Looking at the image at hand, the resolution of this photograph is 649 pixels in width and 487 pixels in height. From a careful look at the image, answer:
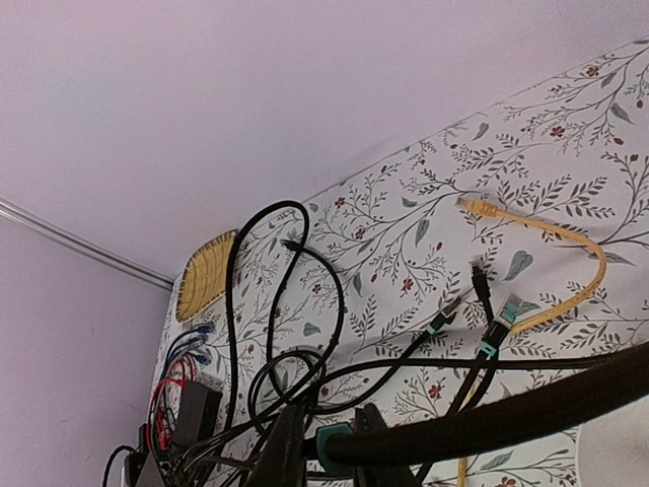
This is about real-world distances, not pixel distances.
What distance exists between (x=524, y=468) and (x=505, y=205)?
23.2cm

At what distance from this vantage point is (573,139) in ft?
0.864

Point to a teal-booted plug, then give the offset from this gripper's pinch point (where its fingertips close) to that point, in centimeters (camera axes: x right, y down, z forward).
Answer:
(337, 444), offset (0.1, -0.9, -2.8)

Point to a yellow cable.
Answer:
(568, 238)

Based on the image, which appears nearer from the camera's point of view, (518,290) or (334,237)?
(518,290)

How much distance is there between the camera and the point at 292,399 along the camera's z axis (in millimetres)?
383

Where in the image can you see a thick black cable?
[507, 411]

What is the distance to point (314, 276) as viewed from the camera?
45.9cm

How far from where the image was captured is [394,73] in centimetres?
34.1

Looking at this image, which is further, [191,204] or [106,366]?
[106,366]

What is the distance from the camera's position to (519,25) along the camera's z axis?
0.263m

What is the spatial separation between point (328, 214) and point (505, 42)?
1.067 ft

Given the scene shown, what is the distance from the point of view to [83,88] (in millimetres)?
358

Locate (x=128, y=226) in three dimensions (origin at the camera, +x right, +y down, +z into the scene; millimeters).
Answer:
(-438, -33, 679)

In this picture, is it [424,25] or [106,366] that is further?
[106,366]

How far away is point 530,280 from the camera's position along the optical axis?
0.831 ft

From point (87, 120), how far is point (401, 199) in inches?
18.23

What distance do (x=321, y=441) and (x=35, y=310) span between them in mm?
898

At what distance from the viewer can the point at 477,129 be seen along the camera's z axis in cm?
35.8

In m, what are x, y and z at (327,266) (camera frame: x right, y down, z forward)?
(0.001, 0.032, 0.444)
